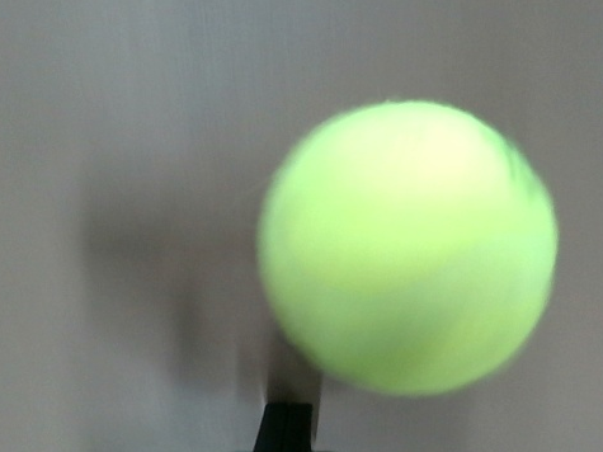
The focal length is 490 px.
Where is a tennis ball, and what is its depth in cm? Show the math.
Position in the image: (408, 234)
Edges: (258, 248), (556, 248)
Apparent size = 556 - 258 = 298 px
Actual size ≈ 8.8 cm
Depth = focal length * actual size / apparent size = 490 * 8.8 / 298 = 14.5 cm
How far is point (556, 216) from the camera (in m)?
0.146
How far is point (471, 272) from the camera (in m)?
0.142
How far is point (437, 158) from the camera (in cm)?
13.7
